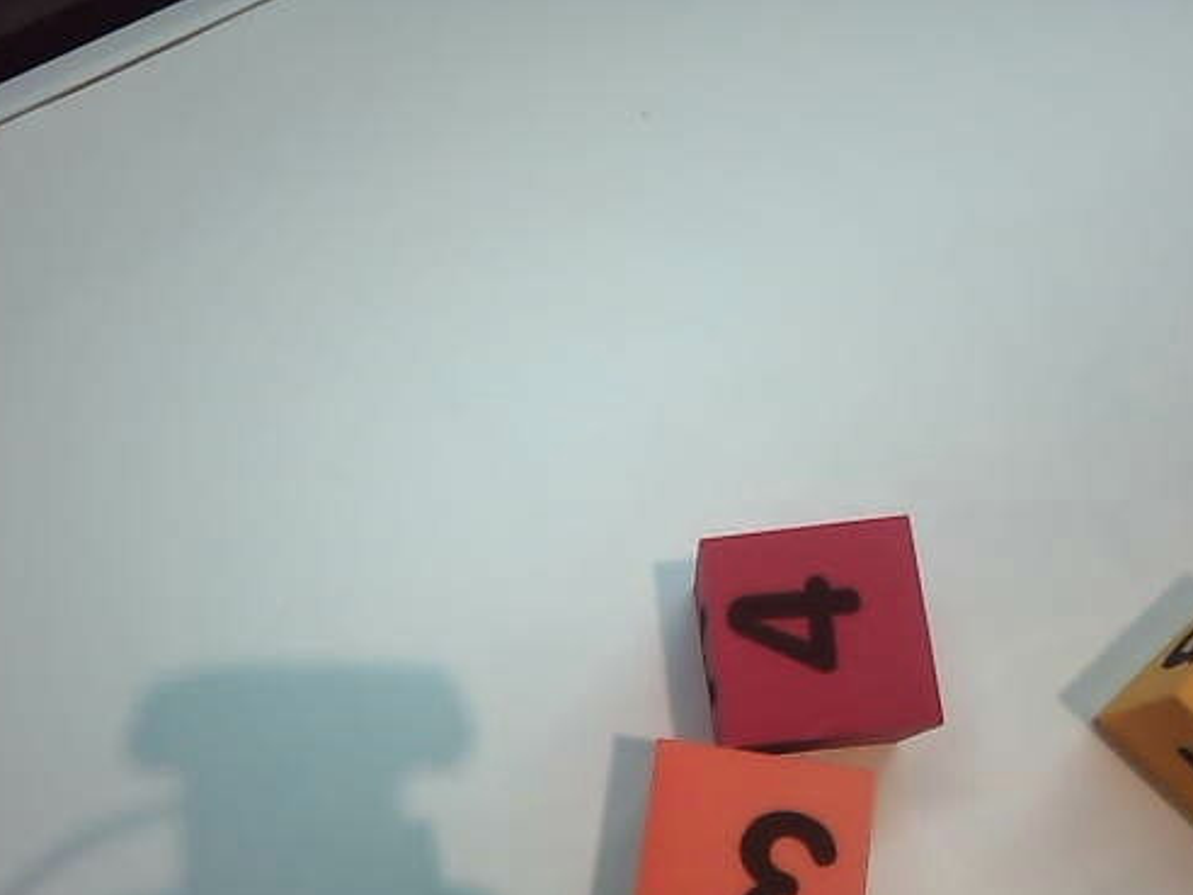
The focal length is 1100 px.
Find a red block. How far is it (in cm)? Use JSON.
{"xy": [815, 639], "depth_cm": 25.5}
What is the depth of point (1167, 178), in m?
0.33
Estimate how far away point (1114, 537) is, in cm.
30.9
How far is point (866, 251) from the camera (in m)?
0.33
